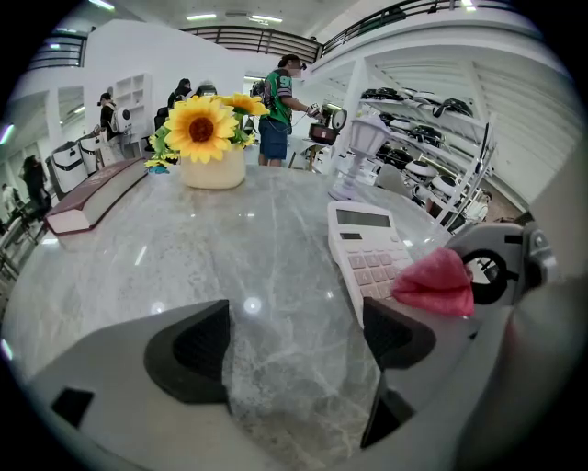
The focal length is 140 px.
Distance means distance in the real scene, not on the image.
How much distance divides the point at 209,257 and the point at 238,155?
0.184m

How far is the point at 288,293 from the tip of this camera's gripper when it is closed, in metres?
0.017

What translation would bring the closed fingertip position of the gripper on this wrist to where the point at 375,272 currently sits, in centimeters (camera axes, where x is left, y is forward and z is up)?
(-7.2, 1.9, 1.4)

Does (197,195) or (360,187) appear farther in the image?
(360,187)

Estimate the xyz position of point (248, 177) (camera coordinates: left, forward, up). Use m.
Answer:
(0.109, 0.287, 0.128)

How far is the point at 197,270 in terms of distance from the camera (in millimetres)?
111

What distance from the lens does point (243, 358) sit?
0.238 ft

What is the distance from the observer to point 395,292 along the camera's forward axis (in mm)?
111

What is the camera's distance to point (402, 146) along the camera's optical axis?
1.447 metres

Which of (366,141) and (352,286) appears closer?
(352,286)

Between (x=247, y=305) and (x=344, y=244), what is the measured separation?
112 millimetres

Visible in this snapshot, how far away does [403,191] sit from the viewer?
110.9cm

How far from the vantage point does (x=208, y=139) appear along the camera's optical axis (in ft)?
0.488

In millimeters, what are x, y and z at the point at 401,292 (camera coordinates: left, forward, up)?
(-97, 107, -55)

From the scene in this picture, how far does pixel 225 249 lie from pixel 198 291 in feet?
0.165

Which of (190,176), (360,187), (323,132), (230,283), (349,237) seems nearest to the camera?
(230,283)

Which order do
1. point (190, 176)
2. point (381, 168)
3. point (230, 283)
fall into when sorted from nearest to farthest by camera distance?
point (230, 283), point (190, 176), point (381, 168)

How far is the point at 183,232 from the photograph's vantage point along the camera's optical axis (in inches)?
5.44

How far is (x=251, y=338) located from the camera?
84 millimetres

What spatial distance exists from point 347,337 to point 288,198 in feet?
0.727

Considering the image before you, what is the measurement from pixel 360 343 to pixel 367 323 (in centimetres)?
4.3

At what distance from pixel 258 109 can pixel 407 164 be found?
1.801 metres

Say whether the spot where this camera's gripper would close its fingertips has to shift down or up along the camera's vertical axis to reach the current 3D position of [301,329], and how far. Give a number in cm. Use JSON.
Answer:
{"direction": "down", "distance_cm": 2.1}

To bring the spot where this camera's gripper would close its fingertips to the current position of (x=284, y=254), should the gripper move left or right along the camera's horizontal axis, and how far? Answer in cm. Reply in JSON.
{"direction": "left", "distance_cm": 2.2}

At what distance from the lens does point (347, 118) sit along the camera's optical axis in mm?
1834

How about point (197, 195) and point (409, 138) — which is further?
point (409, 138)

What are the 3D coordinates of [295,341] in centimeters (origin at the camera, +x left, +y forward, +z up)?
(0.2, 8.8, -8.0)
